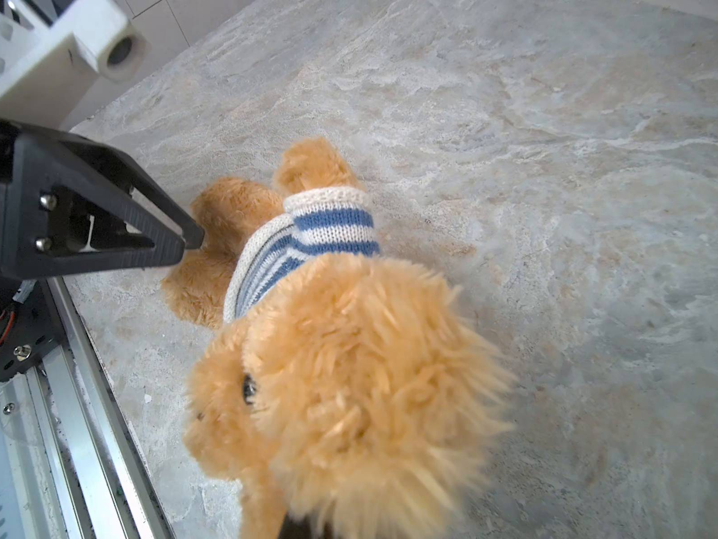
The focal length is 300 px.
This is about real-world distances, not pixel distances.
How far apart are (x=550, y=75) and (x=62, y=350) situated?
59.2cm

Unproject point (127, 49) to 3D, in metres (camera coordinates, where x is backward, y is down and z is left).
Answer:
(-0.165, -0.117, 0.132)

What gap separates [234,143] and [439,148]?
0.253 meters

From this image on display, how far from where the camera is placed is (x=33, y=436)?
0.232 metres

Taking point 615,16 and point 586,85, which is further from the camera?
point 615,16

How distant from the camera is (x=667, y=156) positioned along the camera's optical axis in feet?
1.037

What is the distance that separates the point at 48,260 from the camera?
13.7cm

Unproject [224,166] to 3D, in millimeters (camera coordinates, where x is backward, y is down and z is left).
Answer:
(-369, -119, 171)

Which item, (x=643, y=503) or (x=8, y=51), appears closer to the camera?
(x=8, y=51)

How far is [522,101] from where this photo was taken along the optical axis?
366mm

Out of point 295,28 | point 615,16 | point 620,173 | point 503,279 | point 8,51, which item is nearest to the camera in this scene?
point 8,51

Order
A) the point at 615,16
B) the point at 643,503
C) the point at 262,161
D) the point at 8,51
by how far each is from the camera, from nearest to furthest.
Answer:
the point at 8,51 → the point at 643,503 → the point at 262,161 → the point at 615,16

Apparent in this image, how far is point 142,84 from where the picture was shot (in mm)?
475

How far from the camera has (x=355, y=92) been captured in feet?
1.327

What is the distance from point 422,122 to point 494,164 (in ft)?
0.309

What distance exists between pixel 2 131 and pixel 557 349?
14.03 inches

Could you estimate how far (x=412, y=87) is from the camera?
1.301 ft

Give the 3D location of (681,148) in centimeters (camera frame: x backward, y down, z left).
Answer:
(-31.9, -10.0, -28.4)

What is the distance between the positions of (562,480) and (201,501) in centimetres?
25.4

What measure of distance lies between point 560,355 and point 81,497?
398mm

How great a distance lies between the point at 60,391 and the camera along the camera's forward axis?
0.253 m

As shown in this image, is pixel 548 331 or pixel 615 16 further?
pixel 615 16

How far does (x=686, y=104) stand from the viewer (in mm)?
342
